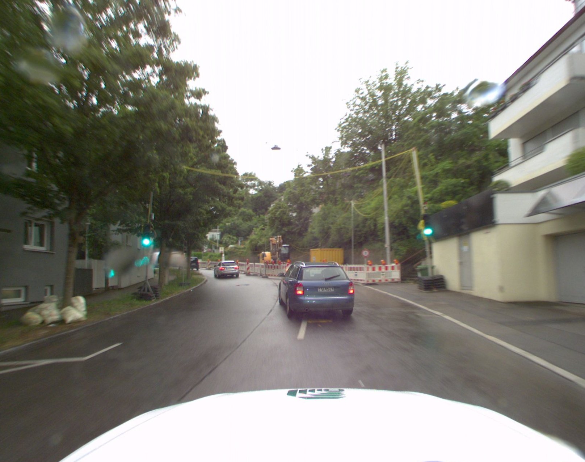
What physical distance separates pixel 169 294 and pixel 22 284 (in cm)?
542

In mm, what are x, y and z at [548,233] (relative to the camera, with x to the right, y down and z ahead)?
(7787, 95, 10266)

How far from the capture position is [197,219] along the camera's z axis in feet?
68.0

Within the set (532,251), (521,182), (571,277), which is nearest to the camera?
(571,277)

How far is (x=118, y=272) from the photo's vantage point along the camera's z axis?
20.4 m

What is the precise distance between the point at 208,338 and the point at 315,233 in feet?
98.5

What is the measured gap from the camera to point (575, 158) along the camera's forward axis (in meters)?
9.66

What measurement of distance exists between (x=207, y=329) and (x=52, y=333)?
381 centimetres

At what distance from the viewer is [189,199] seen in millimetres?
16041

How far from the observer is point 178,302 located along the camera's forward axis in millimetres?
13819

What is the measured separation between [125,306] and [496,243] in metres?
12.7

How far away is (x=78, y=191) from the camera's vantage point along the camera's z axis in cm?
995

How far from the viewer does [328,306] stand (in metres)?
7.95

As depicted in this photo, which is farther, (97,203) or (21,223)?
(21,223)

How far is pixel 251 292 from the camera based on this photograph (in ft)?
52.8

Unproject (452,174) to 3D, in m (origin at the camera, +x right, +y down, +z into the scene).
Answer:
(10.67, -3.68, 23.10)

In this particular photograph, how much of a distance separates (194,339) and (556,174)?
15107 mm

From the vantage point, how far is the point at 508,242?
10.5 metres

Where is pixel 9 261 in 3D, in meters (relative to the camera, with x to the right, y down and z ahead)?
(-9.55, 1.05, 12.40)

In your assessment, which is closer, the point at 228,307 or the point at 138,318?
the point at 138,318

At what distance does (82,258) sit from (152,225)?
6188mm

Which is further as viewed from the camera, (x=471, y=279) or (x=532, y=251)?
(x=471, y=279)

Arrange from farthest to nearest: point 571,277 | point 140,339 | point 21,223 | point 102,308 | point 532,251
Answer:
point 21,223
point 102,308
point 532,251
point 571,277
point 140,339
